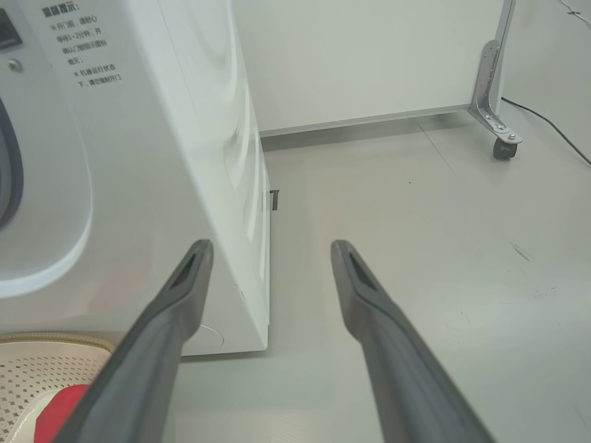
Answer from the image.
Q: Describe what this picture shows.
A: Two grey gripper fingers reach over a pale floor beside a white front-loading machine, with a basket at the lower left and a wheeled metal stand at the upper right.
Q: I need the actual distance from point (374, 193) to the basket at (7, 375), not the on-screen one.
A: 76.7 cm
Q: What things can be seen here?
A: White washing machine, basket, red item, caster, cable, gripper fingers
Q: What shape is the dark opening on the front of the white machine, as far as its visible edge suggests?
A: Round
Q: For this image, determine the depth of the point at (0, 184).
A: 23.4 cm
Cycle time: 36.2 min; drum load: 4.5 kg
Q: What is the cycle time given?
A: 36.2 min
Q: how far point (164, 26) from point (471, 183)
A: 70.1 cm
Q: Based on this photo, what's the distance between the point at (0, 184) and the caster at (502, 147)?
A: 90.7 cm
